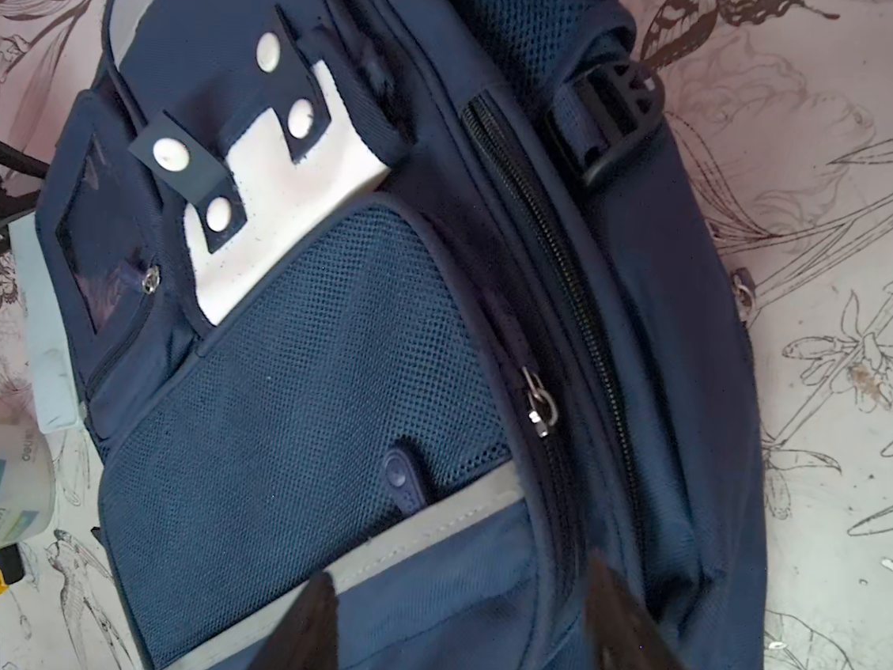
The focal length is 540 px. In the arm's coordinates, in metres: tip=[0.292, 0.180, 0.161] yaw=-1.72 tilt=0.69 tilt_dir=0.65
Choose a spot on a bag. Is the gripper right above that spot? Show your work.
Bag: at (407, 338)
Going straight down, the gripper lands at: (553, 504)
Error right in the image ≈ -0.049 m
Error up in the image ≈ 0.038 m
Image right, in the arm's axes = (cos(yaw), sin(yaw)) = (cos(-1.72), sin(-1.72)) = (-0.149, -0.989)
Image up, in the arm's axes = (-sin(yaw), cos(yaw)) = (0.989, -0.149)
Move = error right × image right + error up × image up = -0.049 × (-0.149, -0.989) + 0.038 × (0.989, -0.149) = (0.045, 0.043) m
Goal = tip + move = (0.292, 0.180) + (0.045, 0.043) = (0.337, 0.223) m
Length of the move = √(0.045² + 0.043²) = 0.062 m
Lined up (within 0.02 m)? 0.062 ≥ 0.02, so no
